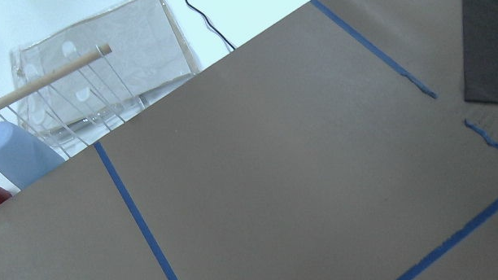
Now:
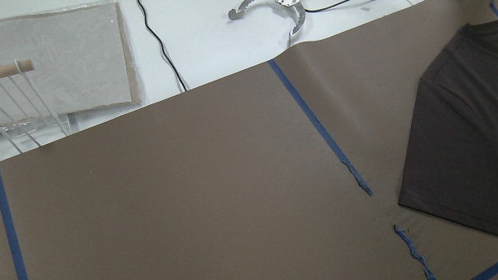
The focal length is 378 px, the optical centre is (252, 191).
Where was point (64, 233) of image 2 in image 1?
[167, 184]
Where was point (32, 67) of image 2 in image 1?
[110, 50]
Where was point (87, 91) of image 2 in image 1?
[151, 72]
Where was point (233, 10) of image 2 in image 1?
out of view
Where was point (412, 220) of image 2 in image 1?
[481, 113]
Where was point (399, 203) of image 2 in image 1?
[466, 100]
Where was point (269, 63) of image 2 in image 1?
[312, 3]
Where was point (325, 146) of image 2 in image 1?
[382, 64]
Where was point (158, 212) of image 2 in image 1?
[241, 153]
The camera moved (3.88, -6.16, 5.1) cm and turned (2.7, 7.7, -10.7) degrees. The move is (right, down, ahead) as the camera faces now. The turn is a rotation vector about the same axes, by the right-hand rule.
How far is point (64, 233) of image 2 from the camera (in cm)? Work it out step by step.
In image 1: (167, 184)
Lens distortion: small
Without the rotation = (167, 184) rotated by (-2.7, -7.7, 10.7) degrees = (113, 181)
Parallax in y = 181 − 233 = -52 px
Pixels from centre = 181 − 191 = -10 px
Depth = (focal length × move down − pixels from centre × move ahead) / parallax = (378 × (-6.16) − (-10) × 5.1) / (-52) = (-2328.48 − (-51)) / (-52) = -2277.48 / (-52) = 43.8 cm
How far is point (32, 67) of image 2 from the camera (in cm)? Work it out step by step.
In image 1: (110, 50)
Lens distortion: small
Without the rotation = (110, 50) rotated by (-2.7, -7.7, 10.7) degrees = (81, 33)
Parallax in x = 81 − 32 = 49 px
Pixels from centre = 81 − 252 = -171 px
Depth = (focal length × move right − pixels from centre × move ahead) / parallax = (378 × 3.88 − (-171) × 5.1) / 49 = (1466.64 − (-872.1)) / 49 = 2338.74 / 49 = 47.7 cm
